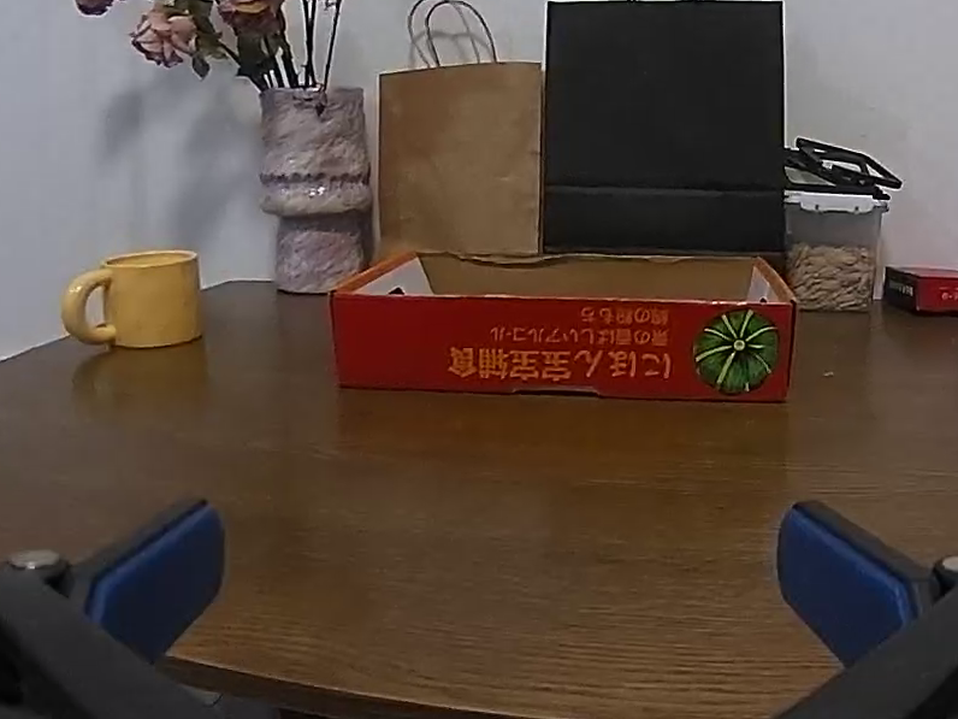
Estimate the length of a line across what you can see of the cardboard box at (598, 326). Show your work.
True size ≈ 32.4 cm
Opposite edges: (332, 324), (793, 329)
Size in the image = √((793 − 332)² + (329 − 324)²) = 461 px
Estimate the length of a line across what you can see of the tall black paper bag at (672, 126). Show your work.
True size ≈ 25.1 cm
Opposite edges: (544, 126), (784, 126)
Size in the image = 784 − 544 = 240 px
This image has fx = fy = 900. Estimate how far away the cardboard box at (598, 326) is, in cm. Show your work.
Distance from the camera = focal length × true size / size in the image = 900 × 32.4 / 461 = 63.3 cm
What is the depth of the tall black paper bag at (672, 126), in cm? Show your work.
Distance from the camera = focal length × true size / size in the image = 900 × 25.1 / 240 = 94.1 cm
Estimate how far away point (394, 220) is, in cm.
105.3
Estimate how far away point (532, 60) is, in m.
1.032
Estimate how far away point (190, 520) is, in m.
0.116
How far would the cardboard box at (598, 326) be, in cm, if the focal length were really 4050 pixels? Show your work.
Distance from the camera = focal length × true size / size in the image = 4050 × 32.4 / 461 = 284.6 cm
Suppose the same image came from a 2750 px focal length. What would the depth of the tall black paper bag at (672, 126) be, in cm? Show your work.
Distance from the camera = focal length × true size / size in the image = 2750 × 25.1 / 240 = 287.6 cm
